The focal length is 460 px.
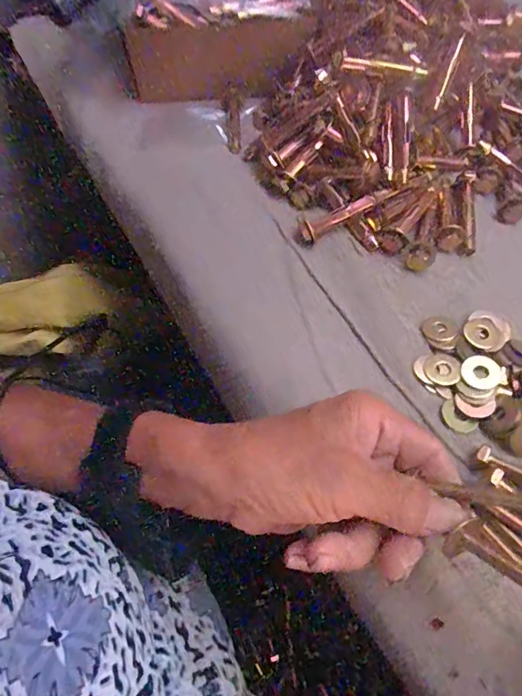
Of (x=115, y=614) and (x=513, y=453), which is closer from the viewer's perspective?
(x=115, y=614)

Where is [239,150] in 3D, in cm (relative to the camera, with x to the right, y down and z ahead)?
(-1.7, -15.5, 36.2)

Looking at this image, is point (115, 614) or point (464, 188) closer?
point (115, 614)

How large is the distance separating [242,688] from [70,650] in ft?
0.434

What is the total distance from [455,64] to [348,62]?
8.8 cm

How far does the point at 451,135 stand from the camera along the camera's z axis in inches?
13.99

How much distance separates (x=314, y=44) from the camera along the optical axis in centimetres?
34.6

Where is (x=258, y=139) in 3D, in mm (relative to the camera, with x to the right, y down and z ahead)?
(-2, -161, 357)

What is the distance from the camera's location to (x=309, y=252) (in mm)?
311

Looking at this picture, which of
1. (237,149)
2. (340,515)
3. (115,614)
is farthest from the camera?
(237,149)

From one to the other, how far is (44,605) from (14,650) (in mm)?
20

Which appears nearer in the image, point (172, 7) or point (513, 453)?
point (513, 453)

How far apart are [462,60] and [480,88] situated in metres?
0.027

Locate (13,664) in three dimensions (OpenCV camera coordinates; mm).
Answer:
(-98, 125, 182)

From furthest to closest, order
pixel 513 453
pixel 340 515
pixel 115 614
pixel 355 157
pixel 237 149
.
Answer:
1. pixel 237 149
2. pixel 355 157
3. pixel 513 453
4. pixel 115 614
5. pixel 340 515

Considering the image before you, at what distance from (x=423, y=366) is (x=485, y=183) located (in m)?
0.159

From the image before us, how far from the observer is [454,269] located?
30.8 cm

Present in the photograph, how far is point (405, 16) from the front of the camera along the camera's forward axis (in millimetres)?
341

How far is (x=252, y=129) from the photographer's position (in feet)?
1.192

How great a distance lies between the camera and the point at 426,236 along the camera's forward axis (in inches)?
12.42

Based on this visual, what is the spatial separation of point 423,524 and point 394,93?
27.3cm

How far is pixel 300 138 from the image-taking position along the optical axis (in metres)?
0.329

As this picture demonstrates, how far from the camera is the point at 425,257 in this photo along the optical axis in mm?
310
